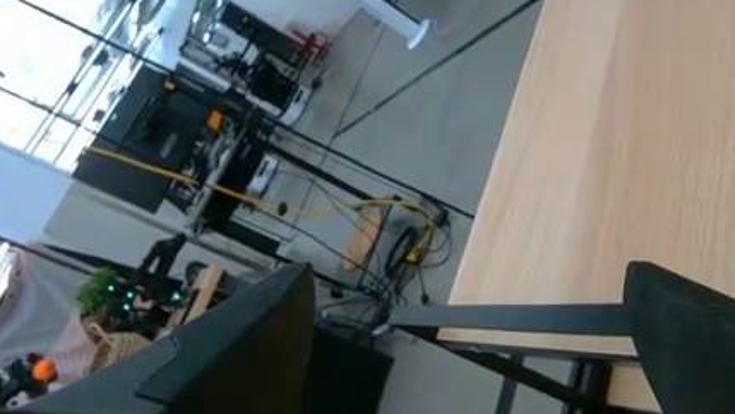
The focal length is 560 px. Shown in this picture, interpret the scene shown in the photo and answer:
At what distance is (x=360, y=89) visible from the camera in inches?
198.35

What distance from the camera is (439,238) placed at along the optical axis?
256.9cm

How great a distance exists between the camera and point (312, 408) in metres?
2.256

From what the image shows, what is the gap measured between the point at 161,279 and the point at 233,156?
66.5cm

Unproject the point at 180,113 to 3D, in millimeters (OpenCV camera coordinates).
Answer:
(-854, -434, 2653)

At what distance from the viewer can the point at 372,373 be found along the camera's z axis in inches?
93.58

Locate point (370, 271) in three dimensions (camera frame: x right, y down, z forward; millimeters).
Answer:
(27, 344, 3014)

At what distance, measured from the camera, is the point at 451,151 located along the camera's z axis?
114.67 inches

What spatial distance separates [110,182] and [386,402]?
155.8 centimetres

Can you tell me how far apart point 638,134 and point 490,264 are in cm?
10.6

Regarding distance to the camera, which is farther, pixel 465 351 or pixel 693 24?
pixel 465 351

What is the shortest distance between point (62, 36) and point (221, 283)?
233.8 centimetres

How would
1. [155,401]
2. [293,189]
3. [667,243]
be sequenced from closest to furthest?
[155,401], [667,243], [293,189]

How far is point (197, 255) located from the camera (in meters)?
2.966

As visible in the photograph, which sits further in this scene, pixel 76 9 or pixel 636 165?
pixel 76 9

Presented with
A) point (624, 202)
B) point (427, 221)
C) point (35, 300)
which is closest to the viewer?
point (624, 202)

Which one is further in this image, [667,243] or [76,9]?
[76,9]

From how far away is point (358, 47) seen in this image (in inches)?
201.79

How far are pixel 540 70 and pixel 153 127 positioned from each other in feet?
8.264

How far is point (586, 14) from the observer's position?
13.25 inches

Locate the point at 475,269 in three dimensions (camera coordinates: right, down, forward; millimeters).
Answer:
(63, 36, 319)

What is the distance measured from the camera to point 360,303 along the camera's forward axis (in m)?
2.917

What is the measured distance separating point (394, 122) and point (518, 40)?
133.2 cm
